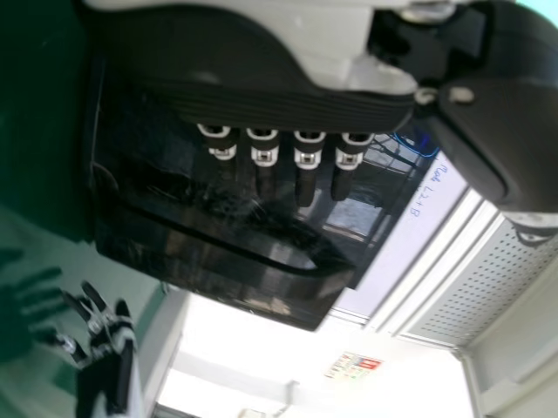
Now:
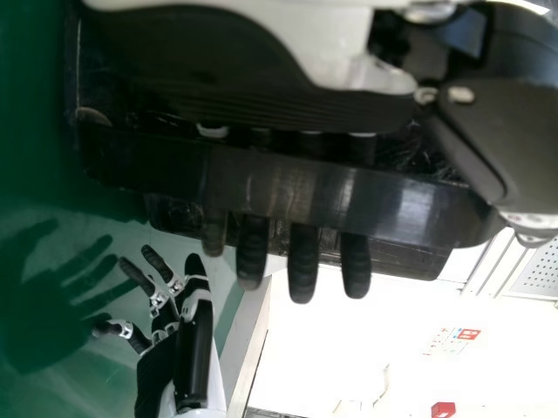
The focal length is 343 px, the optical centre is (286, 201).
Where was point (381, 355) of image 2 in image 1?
[285, 372]
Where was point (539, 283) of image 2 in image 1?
[436, 329]
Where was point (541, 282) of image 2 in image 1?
[439, 329]
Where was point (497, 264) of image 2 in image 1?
[398, 308]
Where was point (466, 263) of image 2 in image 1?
[369, 303]
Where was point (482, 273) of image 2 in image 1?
[383, 315]
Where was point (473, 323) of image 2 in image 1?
[373, 355]
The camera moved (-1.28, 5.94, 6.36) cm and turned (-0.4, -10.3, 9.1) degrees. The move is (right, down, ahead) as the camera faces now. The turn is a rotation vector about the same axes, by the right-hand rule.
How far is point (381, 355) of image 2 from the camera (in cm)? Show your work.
In image 1: (285, 372)
Lens distortion: too large to triangulate
Depth by eye ≈ 84.5 cm
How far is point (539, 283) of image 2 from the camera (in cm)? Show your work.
In image 1: (436, 329)
Lens distortion: too large to triangulate
Depth by eye ≈ 62.0 cm
